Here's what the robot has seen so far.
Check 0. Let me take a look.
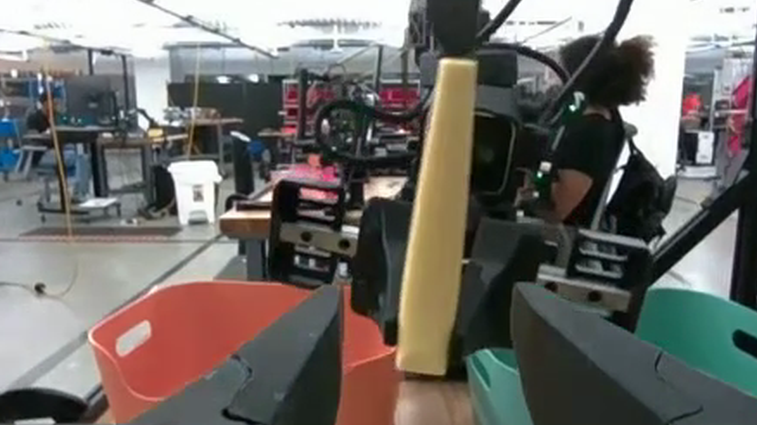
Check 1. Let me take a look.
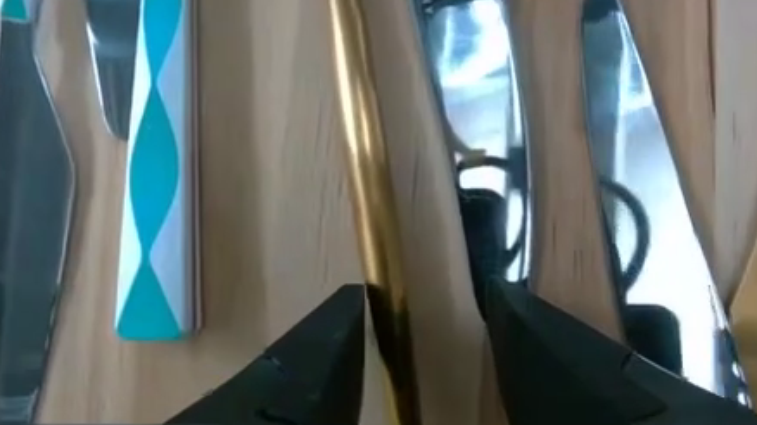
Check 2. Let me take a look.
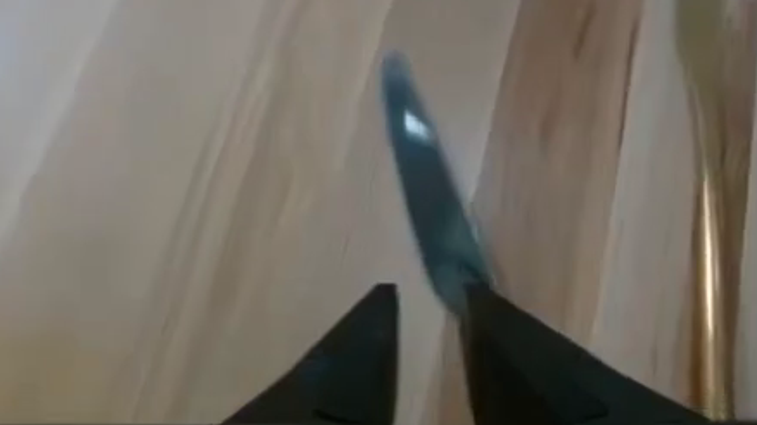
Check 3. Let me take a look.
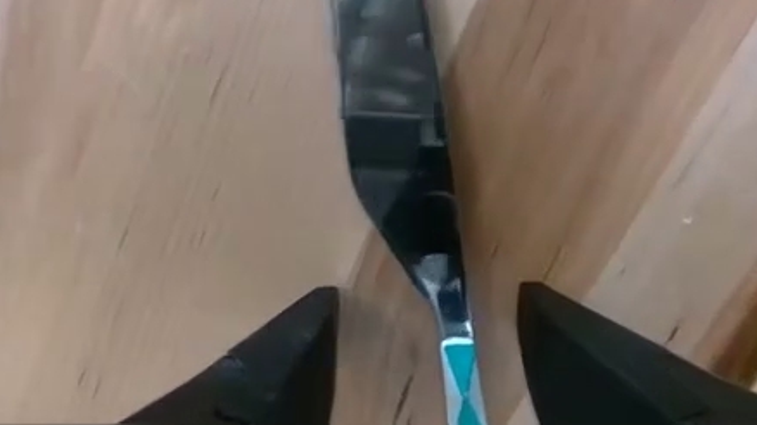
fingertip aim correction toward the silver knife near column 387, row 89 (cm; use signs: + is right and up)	(-0.9, 4.5)
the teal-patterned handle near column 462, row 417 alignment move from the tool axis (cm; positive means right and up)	(0.4, -1.4)
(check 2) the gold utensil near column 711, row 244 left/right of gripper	right
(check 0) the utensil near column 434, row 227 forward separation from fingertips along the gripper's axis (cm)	8.3
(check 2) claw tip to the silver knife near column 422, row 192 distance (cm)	7.4
